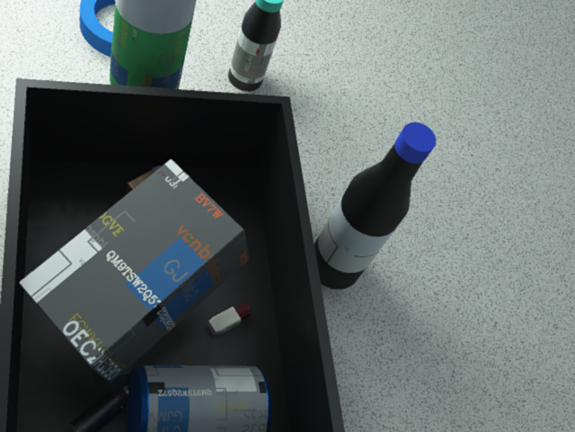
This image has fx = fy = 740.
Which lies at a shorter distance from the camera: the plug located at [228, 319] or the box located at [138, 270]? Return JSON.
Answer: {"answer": "box"}
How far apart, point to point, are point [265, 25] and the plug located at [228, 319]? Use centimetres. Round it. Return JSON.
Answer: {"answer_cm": 32}
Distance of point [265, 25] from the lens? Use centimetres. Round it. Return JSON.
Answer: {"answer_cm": 81}
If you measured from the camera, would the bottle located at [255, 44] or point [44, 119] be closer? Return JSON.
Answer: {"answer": "point [44, 119]"}
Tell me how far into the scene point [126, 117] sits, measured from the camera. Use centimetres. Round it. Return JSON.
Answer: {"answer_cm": 73}
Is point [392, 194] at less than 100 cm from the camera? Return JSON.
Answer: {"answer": true}
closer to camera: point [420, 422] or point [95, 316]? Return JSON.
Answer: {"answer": "point [95, 316]"}
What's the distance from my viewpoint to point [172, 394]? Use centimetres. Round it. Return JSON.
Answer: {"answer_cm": 60}
